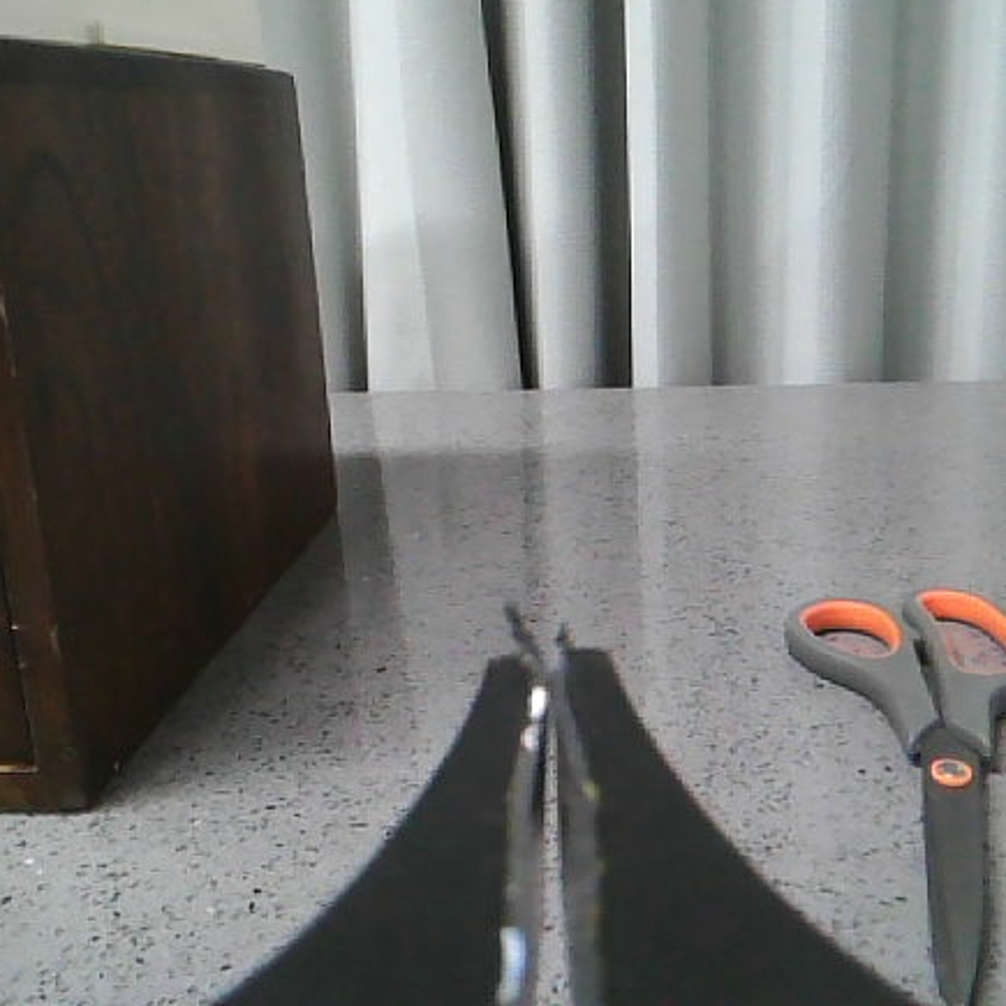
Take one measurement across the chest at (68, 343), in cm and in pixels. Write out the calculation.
Actual size ~ 20.9 cm
Edge pixels: (68, 47), (68, 810)
Size in the image = 810 - 47 = 763 px
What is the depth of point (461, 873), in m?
0.07
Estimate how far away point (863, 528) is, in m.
0.50
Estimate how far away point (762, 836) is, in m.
0.29
